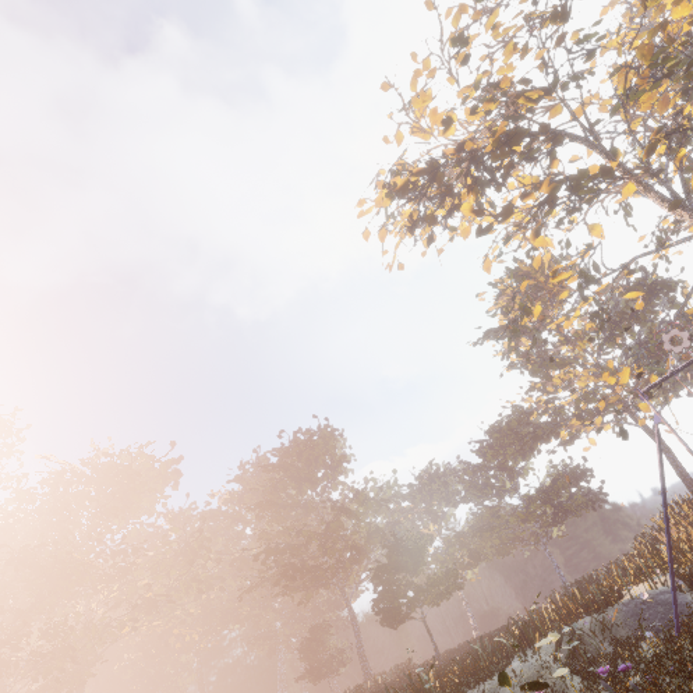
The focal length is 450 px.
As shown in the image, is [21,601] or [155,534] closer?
[21,601]

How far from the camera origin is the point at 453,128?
24605 mm

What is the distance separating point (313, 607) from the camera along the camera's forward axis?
61064mm

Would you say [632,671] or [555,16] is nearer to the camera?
[632,671]

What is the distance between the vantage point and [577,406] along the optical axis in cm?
3951

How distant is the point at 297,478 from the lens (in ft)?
168

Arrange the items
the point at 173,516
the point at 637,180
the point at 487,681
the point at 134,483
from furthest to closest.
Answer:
the point at 173,516 > the point at 134,483 > the point at 637,180 > the point at 487,681

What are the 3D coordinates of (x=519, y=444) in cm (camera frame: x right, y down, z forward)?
(1958, 1107, 4907)

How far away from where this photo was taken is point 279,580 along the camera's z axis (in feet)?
139

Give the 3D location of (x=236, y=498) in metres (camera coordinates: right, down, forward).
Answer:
(-16.39, 23.01, 67.43)

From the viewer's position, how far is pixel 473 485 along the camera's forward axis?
5179 cm

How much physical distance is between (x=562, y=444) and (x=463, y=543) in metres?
16.4

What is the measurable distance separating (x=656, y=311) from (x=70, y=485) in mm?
62762

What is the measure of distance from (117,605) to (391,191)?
159 feet

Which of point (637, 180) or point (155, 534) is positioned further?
point (155, 534)

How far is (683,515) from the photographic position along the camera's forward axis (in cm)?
2504

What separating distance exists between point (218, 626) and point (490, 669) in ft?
214

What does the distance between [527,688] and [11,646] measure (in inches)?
1653

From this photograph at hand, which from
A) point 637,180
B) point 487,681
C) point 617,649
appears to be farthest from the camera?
point 637,180

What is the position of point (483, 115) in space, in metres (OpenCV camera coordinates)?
(6.84, -11.44, 22.17)

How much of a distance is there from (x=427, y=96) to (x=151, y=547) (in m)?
72.2

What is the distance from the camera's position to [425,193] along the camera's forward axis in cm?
2391

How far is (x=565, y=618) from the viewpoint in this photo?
58.6ft
